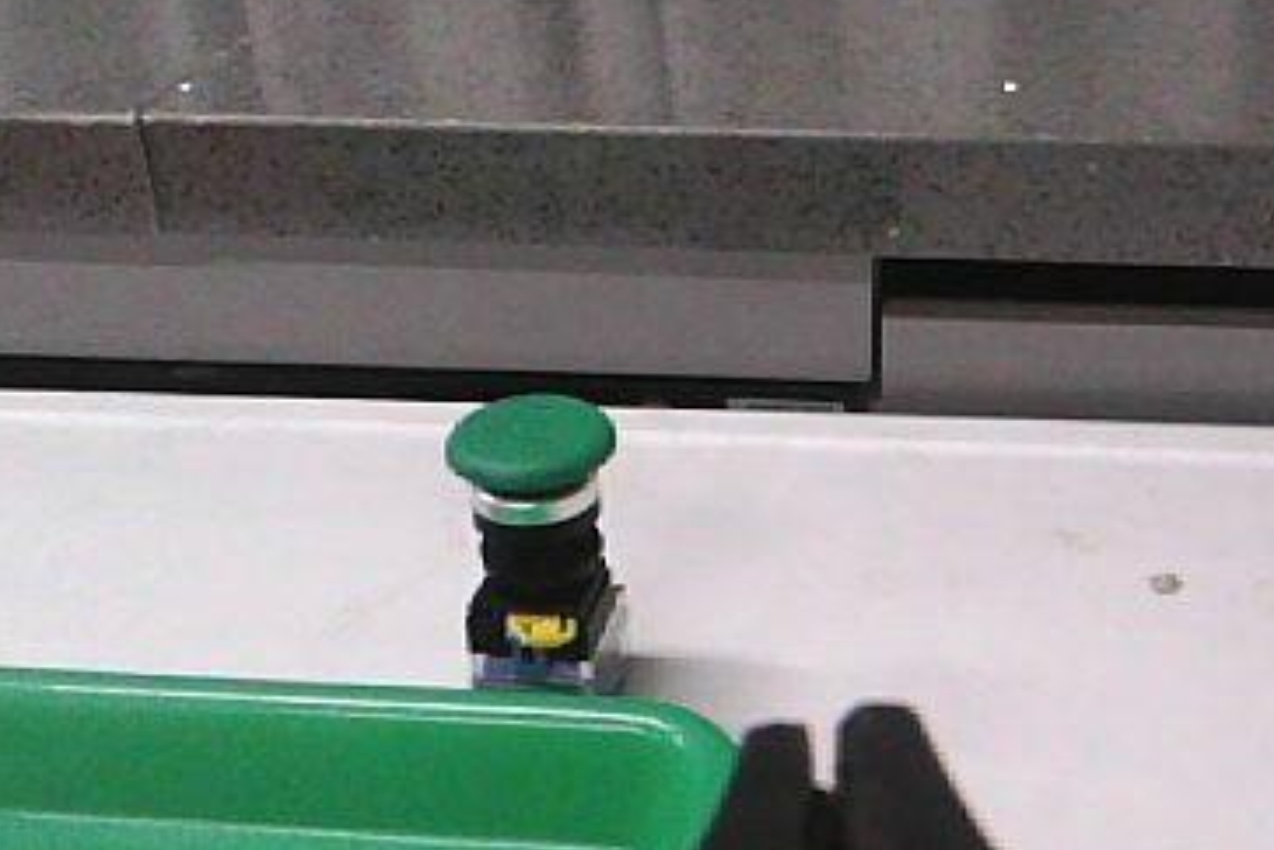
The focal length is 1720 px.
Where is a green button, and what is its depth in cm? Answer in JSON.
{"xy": [540, 442], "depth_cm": 38.8}
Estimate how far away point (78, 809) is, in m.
0.39
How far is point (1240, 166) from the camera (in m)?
0.50
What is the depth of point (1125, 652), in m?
0.44
